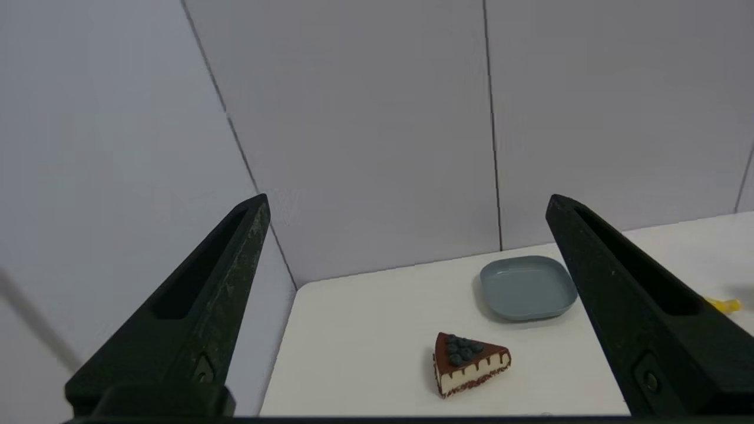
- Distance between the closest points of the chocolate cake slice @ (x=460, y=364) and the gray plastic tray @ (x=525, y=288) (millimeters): 88
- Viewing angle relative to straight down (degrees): 63
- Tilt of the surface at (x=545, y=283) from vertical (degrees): 82
